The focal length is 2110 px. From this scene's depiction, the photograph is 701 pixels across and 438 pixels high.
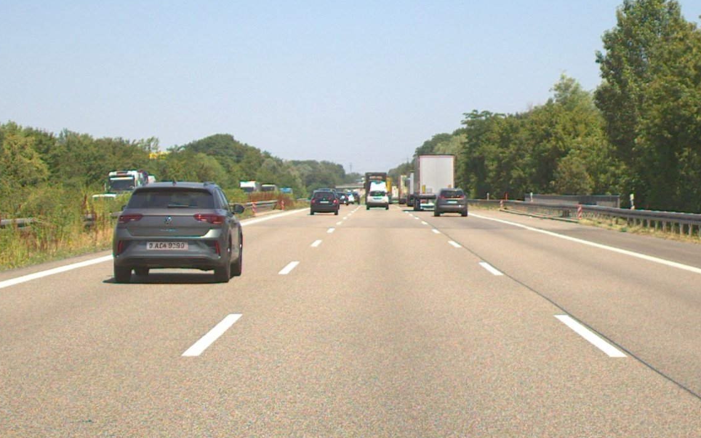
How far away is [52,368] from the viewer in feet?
56.7

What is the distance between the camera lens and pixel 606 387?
15869mm

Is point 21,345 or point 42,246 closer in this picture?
point 21,345

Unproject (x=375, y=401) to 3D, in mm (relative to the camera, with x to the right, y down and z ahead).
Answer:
(170, 1257, 14635)

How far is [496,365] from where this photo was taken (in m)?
17.5

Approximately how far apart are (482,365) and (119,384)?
3296mm

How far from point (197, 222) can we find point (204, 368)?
42.5 ft

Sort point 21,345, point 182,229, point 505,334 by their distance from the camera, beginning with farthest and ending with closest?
point 182,229
point 505,334
point 21,345

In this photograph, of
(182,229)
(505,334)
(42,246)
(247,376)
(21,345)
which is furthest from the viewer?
(42,246)

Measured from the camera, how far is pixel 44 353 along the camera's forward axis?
1857 cm

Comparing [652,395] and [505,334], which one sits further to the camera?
[505,334]

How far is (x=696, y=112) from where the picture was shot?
7489 cm

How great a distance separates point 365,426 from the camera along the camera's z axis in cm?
1318

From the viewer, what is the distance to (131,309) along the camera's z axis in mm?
25301

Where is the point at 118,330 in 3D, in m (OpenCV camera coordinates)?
(-2.37, 1.13, 21.63)

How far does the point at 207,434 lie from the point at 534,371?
4948mm

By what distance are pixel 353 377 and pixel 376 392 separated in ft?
4.20

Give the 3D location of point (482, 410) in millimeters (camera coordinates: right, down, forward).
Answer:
(886, 1280, 14199)

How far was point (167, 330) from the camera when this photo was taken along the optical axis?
851 inches

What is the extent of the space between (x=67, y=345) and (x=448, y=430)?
7.46 m

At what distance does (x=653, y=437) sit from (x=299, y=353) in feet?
21.7

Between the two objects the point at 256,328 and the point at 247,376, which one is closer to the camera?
the point at 247,376

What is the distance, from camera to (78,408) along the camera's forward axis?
1414 cm
